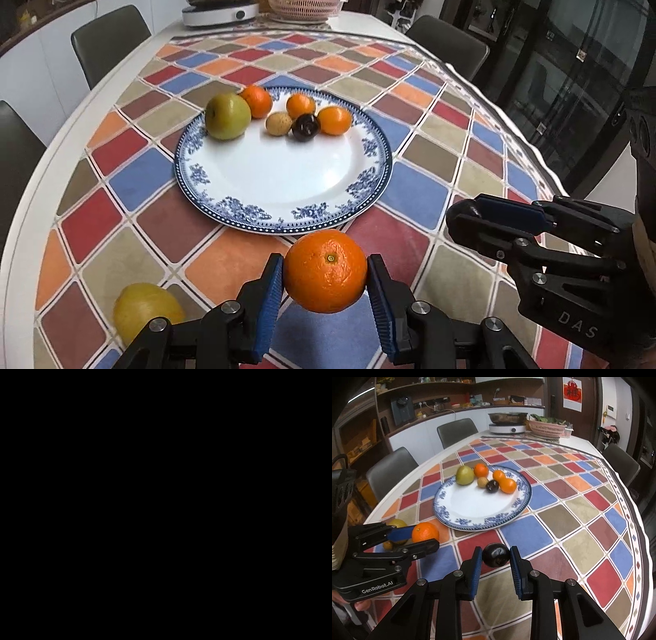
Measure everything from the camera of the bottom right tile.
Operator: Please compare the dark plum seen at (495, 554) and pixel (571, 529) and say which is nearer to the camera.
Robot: The dark plum seen at (495, 554)
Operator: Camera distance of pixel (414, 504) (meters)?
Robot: 0.278 meters
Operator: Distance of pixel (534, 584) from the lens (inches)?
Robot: 2.8 inches
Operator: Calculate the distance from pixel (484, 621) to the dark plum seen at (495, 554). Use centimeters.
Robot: 9.9 centimeters
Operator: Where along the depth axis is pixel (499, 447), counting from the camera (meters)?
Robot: 0.479 meters
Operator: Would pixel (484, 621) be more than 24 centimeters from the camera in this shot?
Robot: No
